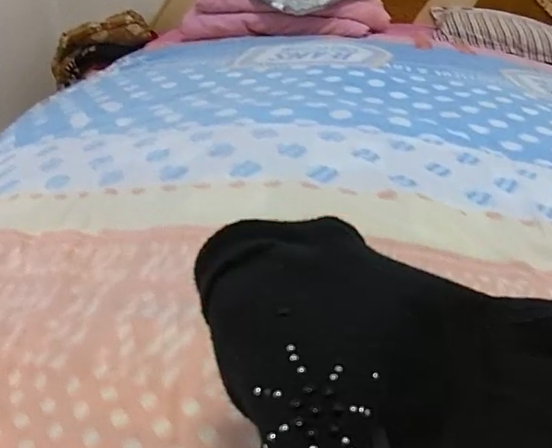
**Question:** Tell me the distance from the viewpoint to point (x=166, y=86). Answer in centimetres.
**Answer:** It's roughly 76 cm from the lens.

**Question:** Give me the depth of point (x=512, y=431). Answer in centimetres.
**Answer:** Maybe 11 cm.

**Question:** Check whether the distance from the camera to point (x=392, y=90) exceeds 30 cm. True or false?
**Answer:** True

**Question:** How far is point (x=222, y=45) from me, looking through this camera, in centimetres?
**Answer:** 106 cm.

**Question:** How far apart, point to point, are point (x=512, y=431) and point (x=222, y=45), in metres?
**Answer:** Close to 1.09 m.

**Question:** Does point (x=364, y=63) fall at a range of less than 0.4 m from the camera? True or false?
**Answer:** False

